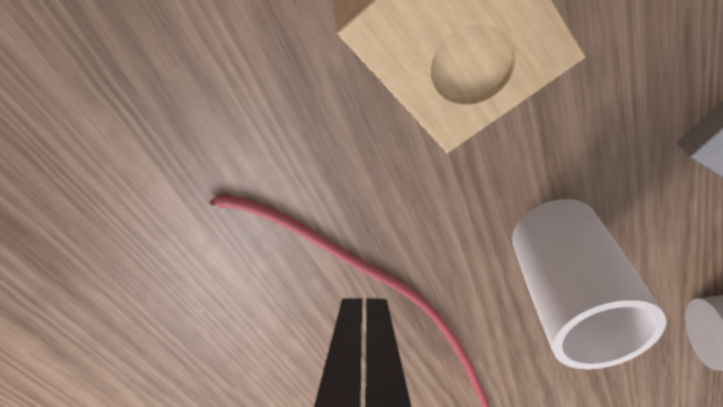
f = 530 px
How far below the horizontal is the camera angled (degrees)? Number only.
50

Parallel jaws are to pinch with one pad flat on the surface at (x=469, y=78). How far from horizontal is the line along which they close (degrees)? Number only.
90

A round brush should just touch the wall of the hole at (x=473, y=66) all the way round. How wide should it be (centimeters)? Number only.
3

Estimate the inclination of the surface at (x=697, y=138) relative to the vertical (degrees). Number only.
0

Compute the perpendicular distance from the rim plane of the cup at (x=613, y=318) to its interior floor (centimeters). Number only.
7

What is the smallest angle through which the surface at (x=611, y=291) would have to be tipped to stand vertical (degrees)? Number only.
0

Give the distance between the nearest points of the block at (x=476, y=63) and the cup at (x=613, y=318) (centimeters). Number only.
9

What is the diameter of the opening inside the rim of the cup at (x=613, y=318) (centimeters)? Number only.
4

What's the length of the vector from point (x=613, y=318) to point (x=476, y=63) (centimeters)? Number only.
16

